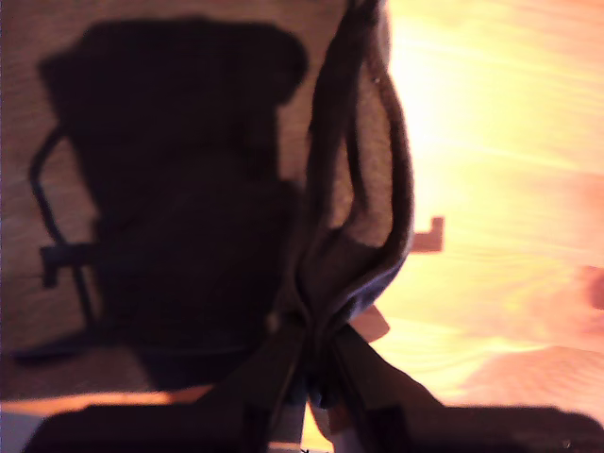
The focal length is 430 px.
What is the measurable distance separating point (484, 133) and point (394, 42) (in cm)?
6.0

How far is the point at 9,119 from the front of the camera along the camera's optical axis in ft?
0.622

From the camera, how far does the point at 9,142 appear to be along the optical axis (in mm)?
192

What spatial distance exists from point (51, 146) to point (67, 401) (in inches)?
5.18

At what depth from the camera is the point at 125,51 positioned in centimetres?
18.6

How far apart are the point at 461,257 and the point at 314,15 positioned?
13.4 centimetres

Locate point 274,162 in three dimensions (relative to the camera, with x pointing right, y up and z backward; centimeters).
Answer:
(-1.6, 3.0, -20.1)

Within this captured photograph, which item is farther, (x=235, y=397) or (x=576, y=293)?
(x=576, y=293)

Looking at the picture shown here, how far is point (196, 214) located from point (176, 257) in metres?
0.024

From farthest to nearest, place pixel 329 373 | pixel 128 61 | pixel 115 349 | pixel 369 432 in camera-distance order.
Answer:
pixel 115 349
pixel 128 61
pixel 329 373
pixel 369 432

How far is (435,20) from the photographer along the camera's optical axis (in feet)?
0.622

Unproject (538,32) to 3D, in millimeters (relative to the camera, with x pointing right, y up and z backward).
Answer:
(103, 87, -193)

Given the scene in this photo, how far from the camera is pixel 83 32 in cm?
18.3

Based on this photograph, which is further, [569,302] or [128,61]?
[569,302]

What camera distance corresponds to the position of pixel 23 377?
22.0 centimetres

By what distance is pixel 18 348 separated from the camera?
0.216 m

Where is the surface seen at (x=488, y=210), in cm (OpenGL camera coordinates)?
(8.9, 0.8, -21.3)

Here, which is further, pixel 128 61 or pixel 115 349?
pixel 115 349

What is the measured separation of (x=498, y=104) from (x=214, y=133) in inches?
5.19

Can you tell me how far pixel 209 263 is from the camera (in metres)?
0.211

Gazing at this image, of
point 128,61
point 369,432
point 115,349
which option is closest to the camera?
point 369,432

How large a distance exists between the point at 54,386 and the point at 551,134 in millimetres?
278

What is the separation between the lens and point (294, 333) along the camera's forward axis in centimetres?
10.8
